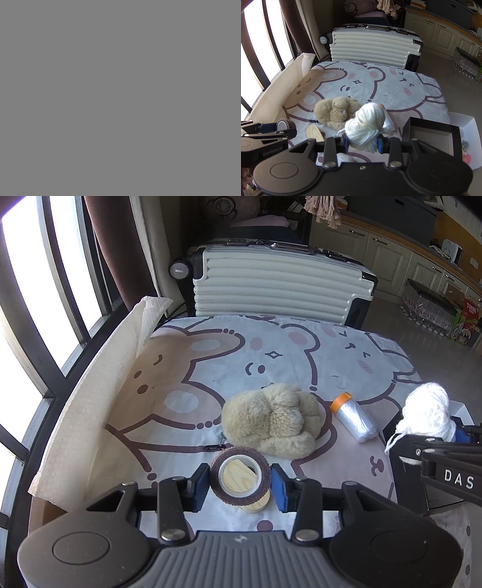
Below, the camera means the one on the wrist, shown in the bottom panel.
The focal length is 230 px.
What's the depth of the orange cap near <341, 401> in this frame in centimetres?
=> 35.5
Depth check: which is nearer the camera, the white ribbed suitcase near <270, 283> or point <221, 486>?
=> point <221, 486>
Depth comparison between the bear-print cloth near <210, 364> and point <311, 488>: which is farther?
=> bear-print cloth near <210, 364>
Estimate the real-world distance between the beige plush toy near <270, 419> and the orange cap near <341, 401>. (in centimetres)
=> 14.3
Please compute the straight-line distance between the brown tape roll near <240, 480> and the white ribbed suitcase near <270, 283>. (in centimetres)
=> 46.2
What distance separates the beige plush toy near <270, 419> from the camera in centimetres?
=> 29.8
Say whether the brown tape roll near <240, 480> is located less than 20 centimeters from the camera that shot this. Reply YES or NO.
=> NO
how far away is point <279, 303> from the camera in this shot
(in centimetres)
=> 55.8
